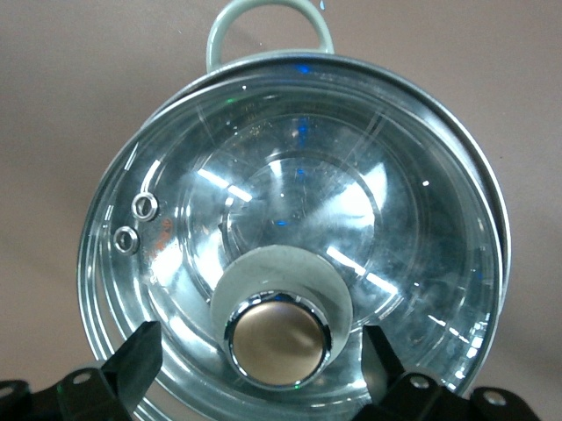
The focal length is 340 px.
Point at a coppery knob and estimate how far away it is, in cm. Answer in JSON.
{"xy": [279, 338], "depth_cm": 13.1}
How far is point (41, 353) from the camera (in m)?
0.378
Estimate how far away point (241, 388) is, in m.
0.215
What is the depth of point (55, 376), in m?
0.381
